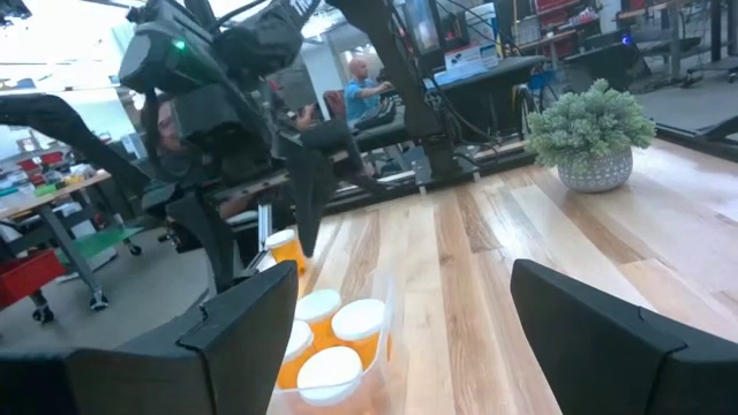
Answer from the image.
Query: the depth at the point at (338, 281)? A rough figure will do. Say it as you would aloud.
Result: Fifty-two centimetres
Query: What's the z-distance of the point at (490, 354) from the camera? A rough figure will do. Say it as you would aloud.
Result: Thirty-two centimetres
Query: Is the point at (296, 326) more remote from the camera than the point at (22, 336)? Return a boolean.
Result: False
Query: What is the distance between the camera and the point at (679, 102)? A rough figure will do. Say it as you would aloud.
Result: Three hundred thirty-five centimetres
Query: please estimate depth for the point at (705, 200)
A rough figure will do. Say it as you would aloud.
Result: Forty-three centimetres
